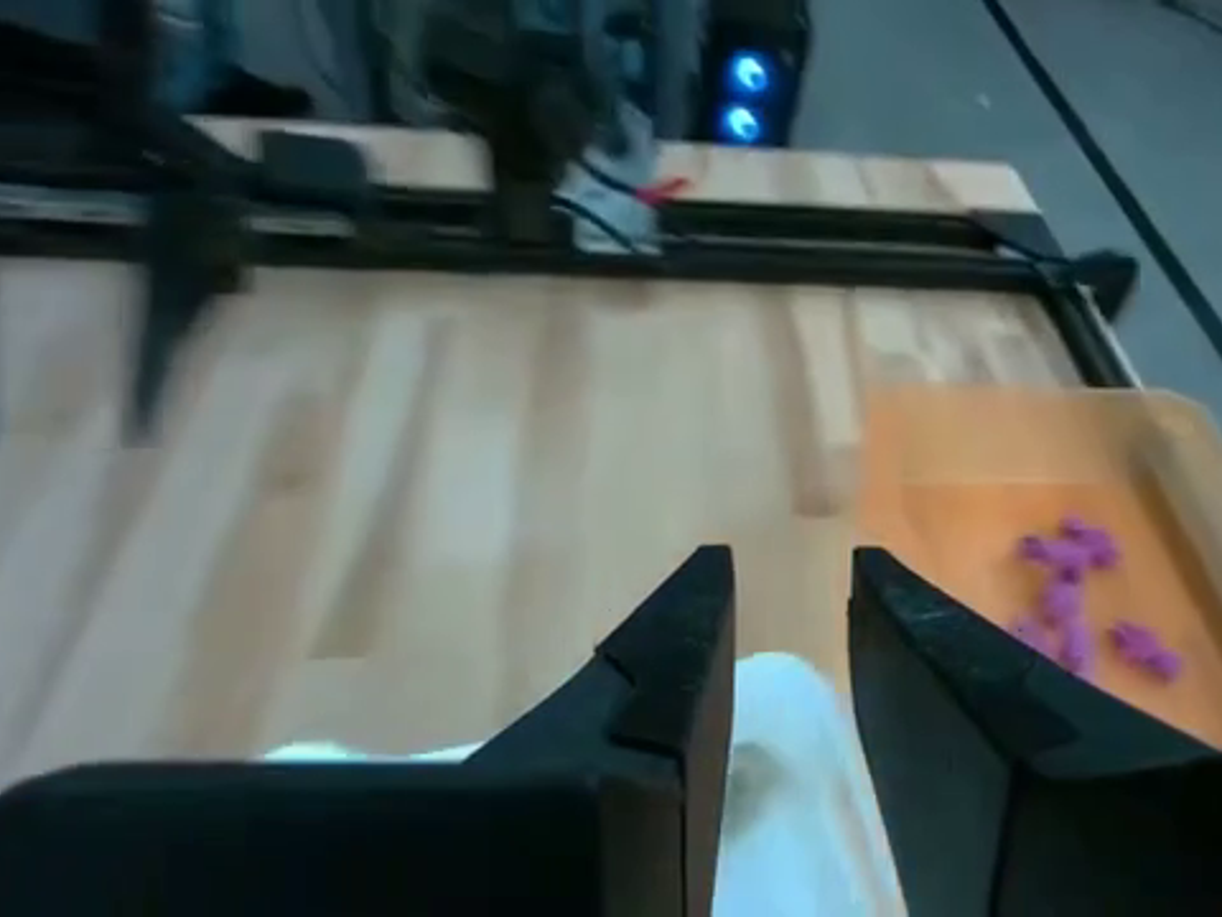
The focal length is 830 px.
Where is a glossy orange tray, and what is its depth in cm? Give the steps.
Position in the image: (991, 459)
Edge pixels: (1097, 642), (1221, 437)
Span in pixels = √((1221 - 1097)² + (642 - 437)²) = 240 px
Physical span ≈ 12.8 cm
Depth = focal length · physical span / span in pixels = 830 · 12.8 / 240 = 44.3 cm
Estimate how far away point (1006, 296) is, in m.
0.60
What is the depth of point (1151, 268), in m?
2.22
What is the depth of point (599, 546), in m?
0.42
